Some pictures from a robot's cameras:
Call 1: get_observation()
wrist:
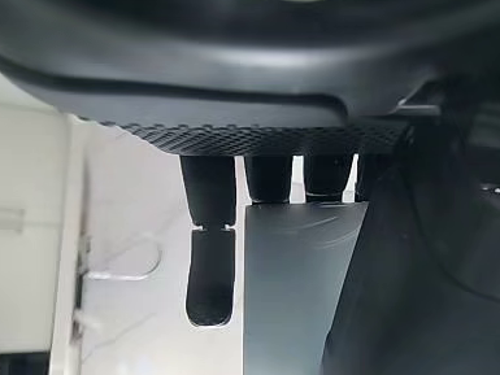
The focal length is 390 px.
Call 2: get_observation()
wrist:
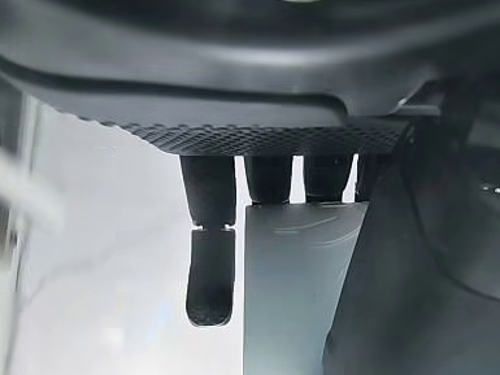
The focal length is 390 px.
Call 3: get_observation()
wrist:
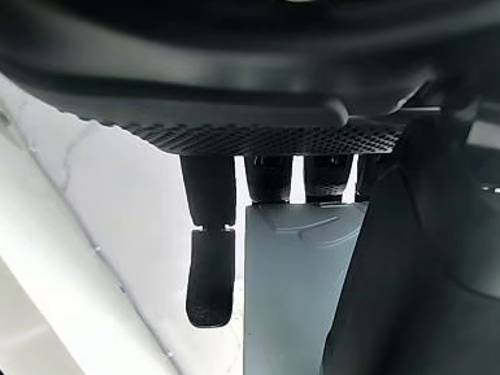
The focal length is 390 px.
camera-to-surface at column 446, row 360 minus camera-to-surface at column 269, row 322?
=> Estimated -6.2 centimetres.
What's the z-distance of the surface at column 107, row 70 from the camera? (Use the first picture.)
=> Estimated at 5.8 centimetres.
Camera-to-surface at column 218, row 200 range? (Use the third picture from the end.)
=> The depth is 15.7 centimetres.
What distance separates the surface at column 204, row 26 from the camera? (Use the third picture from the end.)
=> About 5.2 centimetres from the camera.
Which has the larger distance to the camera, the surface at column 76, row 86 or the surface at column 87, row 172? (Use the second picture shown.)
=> It would be the surface at column 87, row 172.
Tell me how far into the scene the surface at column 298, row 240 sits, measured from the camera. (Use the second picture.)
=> About 12.7 centimetres.
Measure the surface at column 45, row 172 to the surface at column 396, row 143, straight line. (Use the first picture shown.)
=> Best guess: 142.8 centimetres.
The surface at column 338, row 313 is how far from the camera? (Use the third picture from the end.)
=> I'd say 8.4 centimetres.
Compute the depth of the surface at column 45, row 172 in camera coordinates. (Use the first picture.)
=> 133.5 centimetres from the camera.
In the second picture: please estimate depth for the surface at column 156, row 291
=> Looks like 83.7 centimetres.
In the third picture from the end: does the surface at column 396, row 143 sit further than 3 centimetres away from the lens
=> Yes.
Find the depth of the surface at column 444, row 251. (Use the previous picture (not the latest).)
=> Estimated at 5.4 centimetres.
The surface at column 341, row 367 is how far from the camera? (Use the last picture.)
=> 7.3 centimetres from the camera.
